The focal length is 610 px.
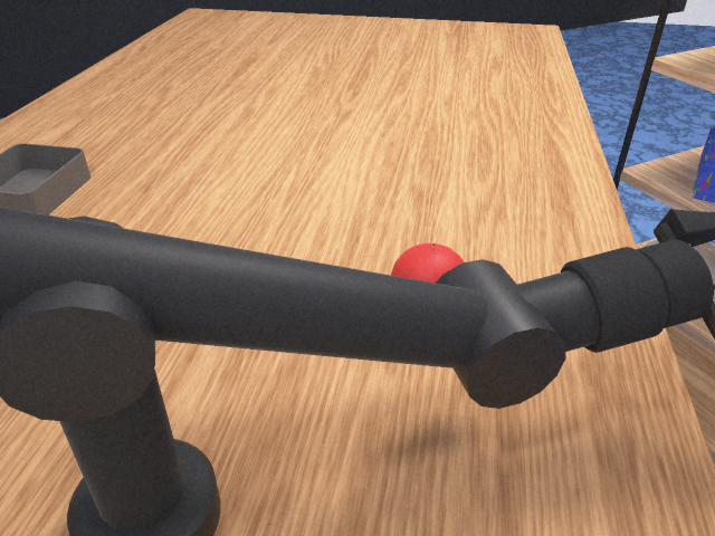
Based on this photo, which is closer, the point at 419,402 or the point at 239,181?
the point at 419,402

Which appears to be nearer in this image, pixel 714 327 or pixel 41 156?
pixel 714 327

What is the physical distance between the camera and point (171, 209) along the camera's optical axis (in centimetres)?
79.7

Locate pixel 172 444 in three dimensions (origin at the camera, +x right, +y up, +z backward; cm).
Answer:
(-12.0, -11.5, -39.4)

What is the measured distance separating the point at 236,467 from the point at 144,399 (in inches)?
6.08

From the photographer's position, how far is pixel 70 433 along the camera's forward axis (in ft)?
1.126

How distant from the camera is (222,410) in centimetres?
52.2

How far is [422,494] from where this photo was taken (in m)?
0.457

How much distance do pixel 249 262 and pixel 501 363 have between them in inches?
7.29

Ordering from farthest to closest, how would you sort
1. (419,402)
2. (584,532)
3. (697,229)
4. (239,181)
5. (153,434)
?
(239,181)
(419,402)
(697,229)
(584,532)
(153,434)

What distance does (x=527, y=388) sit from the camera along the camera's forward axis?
1.422ft

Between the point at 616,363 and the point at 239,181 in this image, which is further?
the point at 239,181

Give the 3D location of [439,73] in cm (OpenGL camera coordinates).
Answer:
(16.9, 40.1, -124.5)

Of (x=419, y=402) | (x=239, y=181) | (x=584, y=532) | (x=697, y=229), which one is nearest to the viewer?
(x=584, y=532)

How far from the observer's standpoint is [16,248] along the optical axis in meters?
0.277

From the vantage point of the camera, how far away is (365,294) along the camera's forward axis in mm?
368

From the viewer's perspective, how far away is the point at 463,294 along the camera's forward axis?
41.6 centimetres

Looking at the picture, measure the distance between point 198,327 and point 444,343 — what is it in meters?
0.160

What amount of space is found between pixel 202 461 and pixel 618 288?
1.052 feet

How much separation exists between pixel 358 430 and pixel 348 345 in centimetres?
16.2

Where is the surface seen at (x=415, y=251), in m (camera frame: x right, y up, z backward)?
(0.056, 0.016, -0.593)

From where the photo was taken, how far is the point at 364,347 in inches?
14.74

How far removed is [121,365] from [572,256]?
0.557m
